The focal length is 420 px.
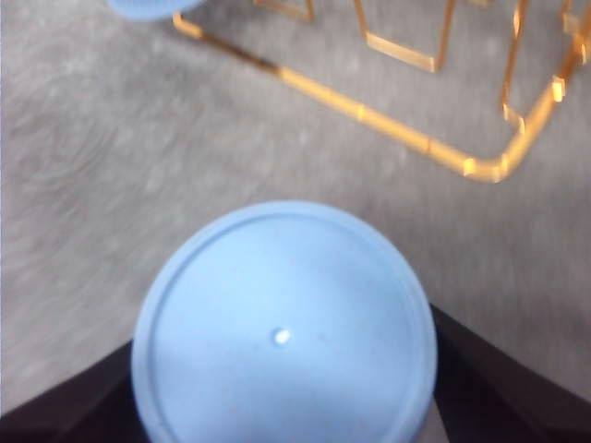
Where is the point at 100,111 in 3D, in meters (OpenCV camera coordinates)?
(-0.126, -0.068, 0.260)

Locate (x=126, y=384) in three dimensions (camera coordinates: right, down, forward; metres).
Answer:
(-0.034, 0.031, 0.080)

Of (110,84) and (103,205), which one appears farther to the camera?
(110,84)

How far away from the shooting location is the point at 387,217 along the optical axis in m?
0.197

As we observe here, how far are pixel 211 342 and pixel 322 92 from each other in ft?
0.589

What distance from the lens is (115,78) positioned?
267 mm

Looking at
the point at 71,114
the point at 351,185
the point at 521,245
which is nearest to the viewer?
the point at 521,245

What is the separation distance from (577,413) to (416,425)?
0.025 m

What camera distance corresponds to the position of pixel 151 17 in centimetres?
21.6

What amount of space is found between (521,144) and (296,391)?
0.171 m

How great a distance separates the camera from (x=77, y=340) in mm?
209

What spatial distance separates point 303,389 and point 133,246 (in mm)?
173

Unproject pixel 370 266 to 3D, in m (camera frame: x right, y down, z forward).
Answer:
(0.013, 0.009, 0.080)

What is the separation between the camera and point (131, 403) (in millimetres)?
77

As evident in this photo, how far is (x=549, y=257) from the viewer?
17.7 centimetres

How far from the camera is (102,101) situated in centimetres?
26.3

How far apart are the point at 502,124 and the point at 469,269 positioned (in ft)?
0.242

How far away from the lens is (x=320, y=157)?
21.6 cm

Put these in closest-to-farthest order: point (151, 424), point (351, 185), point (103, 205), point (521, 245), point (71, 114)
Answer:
point (151, 424), point (521, 245), point (351, 185), point (103, 205), point (71, 114)

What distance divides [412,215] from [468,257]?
0.101ft

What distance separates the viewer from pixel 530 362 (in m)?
0.165

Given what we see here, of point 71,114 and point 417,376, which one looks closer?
point 417,376

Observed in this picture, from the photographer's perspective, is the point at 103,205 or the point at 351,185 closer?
the point at 351,185
